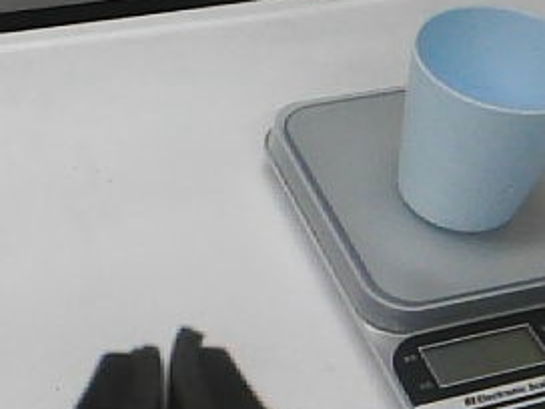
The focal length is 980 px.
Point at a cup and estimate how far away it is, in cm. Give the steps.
Position in the image: (501, 79)
Edges: (417, 212), (531, 16)
Apparent size = sqrt((531 - 417)^2 + (212 - 16)^2) = 227 px
True size: about 10.0 cm
Depth = focal length * true size / apparent size = 980 * 10.0 / 227 = 43.2 cm
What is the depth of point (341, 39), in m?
0.64
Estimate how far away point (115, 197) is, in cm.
52.1
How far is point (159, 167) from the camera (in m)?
0.54
